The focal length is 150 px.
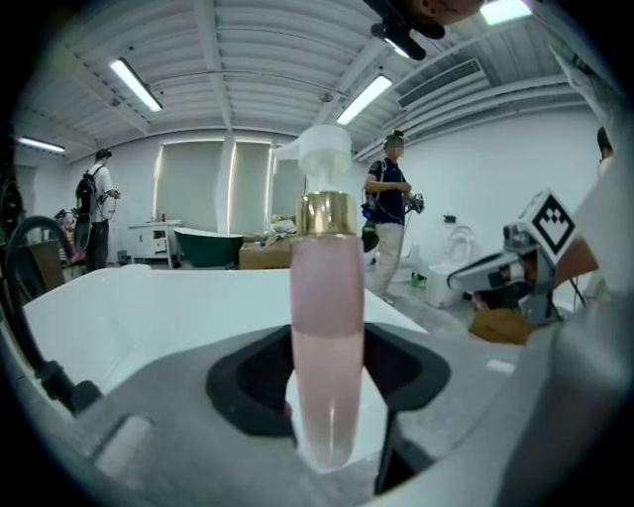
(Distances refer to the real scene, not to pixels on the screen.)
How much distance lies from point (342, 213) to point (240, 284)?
0.709 m

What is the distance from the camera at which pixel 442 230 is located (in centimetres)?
182.7

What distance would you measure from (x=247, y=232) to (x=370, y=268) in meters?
2.549

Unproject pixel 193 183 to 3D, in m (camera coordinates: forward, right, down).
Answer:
(2.219, -2.480, -1.312)

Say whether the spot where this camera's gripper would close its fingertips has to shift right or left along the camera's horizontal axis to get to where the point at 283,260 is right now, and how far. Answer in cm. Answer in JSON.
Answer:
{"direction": "left", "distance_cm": 47.4}

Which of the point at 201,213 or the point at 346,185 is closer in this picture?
the point at 201,213

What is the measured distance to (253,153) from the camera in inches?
100.28

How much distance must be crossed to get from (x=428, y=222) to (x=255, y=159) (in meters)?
3.364

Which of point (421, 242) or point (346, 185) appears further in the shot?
point (346, 185)

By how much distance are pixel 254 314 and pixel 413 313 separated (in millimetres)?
1452

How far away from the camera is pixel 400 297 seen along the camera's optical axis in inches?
64.42

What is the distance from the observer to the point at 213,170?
2319 mm

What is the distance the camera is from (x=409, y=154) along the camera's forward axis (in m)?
2.217

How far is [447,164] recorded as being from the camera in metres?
1.625

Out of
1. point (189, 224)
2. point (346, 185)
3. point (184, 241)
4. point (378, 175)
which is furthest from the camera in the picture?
point (346, 185)

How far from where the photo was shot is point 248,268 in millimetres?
1663

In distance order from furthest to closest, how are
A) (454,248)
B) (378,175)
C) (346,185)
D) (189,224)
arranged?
(346,185), (189,224), (454,248), (378,175)

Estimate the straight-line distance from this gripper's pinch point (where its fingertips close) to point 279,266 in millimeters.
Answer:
1761

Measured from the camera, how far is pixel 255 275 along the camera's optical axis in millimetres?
668

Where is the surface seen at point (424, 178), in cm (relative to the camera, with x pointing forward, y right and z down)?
(202.3, 167.2, -118.9)

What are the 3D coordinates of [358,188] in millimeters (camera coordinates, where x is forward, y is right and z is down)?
(3435, 879, -1532)

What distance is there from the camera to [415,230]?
2.271 m

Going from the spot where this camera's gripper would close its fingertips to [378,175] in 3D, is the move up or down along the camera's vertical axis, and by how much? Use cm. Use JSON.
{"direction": "up", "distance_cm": 72.5}

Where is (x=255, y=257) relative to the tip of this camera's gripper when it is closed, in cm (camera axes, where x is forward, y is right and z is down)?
(156.6, -79.7, 2.5)

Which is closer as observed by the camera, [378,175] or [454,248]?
[378,175]

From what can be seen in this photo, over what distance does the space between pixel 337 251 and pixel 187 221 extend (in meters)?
3.497

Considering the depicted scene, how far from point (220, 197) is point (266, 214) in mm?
969
